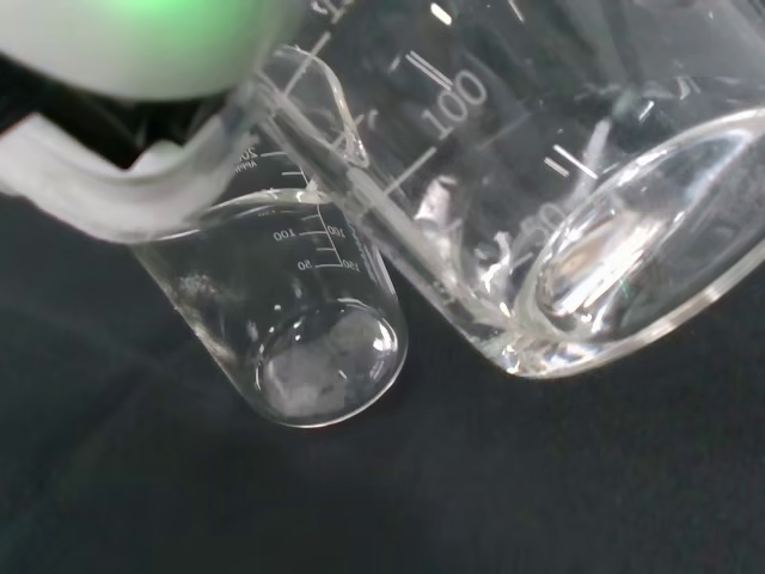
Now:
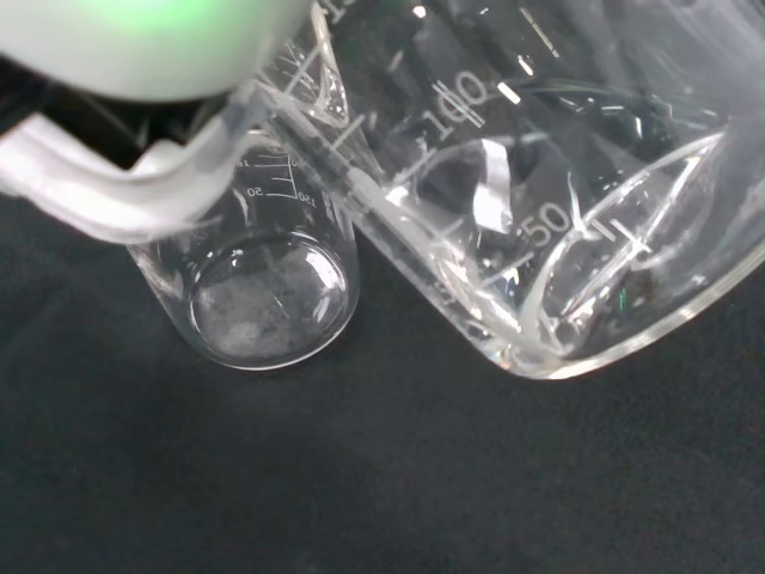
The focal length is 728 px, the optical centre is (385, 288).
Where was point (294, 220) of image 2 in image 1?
[342, 287]
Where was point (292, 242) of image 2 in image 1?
[345, 309]
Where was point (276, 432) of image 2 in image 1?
[338, 482]
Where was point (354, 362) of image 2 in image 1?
[408, 410]
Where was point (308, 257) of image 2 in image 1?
[360, 320]
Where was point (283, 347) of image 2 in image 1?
[341, 403]
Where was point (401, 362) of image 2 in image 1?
[452, 405]
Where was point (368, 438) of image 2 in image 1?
[426, 479]
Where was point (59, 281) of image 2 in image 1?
[142, 370]
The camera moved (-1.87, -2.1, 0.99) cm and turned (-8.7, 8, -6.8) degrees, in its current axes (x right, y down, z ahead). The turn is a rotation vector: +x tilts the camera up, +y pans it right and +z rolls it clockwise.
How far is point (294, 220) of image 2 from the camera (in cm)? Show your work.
Match in image 1: (342, 287)
Lens distortion: small
Without the rotation = (342, 287) rotated by (8.7, -8, 6.8) degrees = (244, 163)
Parallax in y = 163 - 220 = -57 px
Pixels from centre = 163 - 288 = -125 px
Depth = (focal length · move down - pixels from centre · move ahead) / parallax = (728 · (-2.1) - (-125) · 0.99) / (-57) = (-1528.8 - (-123.75)) / (-57) = -1405.05 / (-57) = 24.6 cm
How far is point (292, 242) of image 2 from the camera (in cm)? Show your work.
Match in image 1: (345, 309)
Lens distortion: small
Without the rotation = (345, 309) rotated by (8.7, -8, 6.8) degrees = (245, 186)
Parallax in y = 186 - 242 = -56 px
Pixels from centre = 186 - 288 = -102 px
Depth = (focal length · move down - pixels from centre · move ahead) / parallax = (728 · (-2.1) - (-102) · 0.99) / (-56) = (-1528.8 - (-100.98)) / (-56) = -1427.82 / (-56) = 25.5 cm
